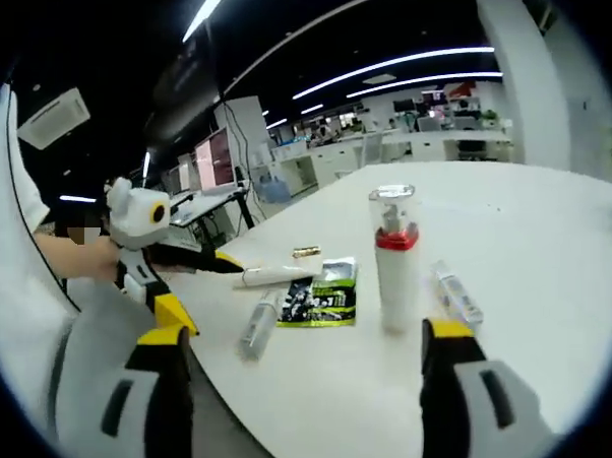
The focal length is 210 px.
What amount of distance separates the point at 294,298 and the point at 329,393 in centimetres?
17.6

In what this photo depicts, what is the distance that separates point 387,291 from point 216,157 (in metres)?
0.795

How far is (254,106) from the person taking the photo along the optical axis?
14.224 feet

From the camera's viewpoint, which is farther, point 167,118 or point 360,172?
point 360,172

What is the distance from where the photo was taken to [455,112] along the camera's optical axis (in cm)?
269.2

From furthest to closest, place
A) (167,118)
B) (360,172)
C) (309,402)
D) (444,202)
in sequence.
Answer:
(360,172), (167,118), (444,202), (309,402)

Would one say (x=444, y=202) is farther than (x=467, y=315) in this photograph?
Yes

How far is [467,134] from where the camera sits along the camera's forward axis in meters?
1.835

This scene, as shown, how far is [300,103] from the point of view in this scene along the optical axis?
16.417 ft

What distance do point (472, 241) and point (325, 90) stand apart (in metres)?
5.833

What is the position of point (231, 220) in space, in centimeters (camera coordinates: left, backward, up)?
(76.2, -208.6, 8.4)

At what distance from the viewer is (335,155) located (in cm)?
272.5

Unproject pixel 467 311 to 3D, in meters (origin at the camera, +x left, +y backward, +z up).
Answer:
(-0.178, -0.172, -0.090)

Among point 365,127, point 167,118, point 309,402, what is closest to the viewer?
point 309,402

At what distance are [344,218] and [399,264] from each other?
0.399 metres

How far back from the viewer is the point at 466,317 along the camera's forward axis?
16.7 cm

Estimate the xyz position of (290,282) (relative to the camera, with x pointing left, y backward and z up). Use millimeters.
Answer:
(28, -375, -97)

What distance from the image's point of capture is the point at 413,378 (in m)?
0.156

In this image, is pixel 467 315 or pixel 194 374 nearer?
pixel 467 315

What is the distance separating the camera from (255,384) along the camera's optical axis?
19.9 cm

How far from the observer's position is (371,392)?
0.159 metres

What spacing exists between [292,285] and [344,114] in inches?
227.50

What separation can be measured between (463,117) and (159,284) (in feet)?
13.045
